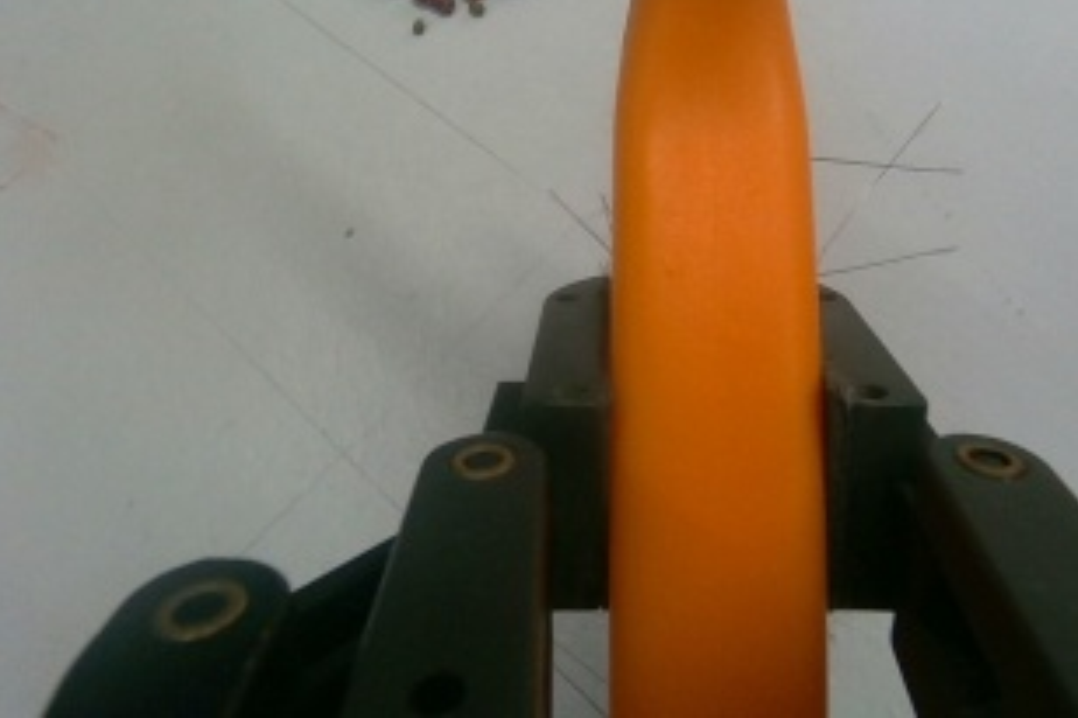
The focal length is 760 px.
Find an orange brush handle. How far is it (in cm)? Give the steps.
Location: (719, 457)
Opposite edges: (614, 297), (817, 297)
Size in pixels = 817 − 614 = 203 px
Physical size ≈ 2.2 cm
Depth = focal length × physical size ÷ size in pixels = 760 × 2.2 ÷ 203 = 8.2 cm
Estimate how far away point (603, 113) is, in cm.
24.3
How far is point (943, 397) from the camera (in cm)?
20.2
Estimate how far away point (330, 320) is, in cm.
21.5
